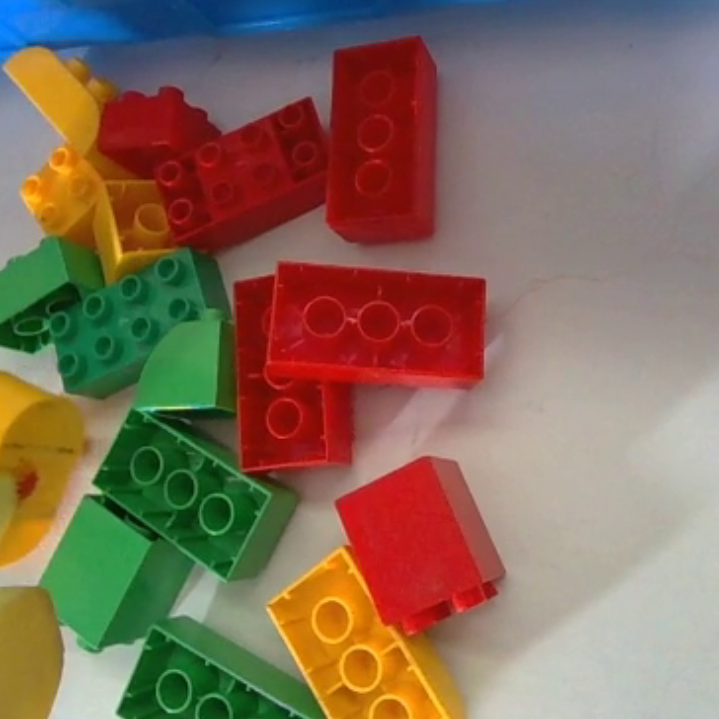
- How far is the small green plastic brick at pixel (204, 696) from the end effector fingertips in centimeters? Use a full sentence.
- The small green plastic brick at pixel (204, 696) sits 17.4 cm from the gripper's fingertips.
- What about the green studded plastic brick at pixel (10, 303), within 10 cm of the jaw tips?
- No.
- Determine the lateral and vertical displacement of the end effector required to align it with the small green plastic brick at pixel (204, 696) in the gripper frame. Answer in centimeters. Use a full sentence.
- The alignment correction needed for the small green plastic brick at pixel (204, 696) in the tool frame is 6.8 cm to the left and 12.9 cm down.
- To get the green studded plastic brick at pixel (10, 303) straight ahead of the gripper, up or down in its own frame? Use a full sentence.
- For pointing at the green studded plastic brick at pixel (10, 303), the required vertical shift in gripper coordinates is down.
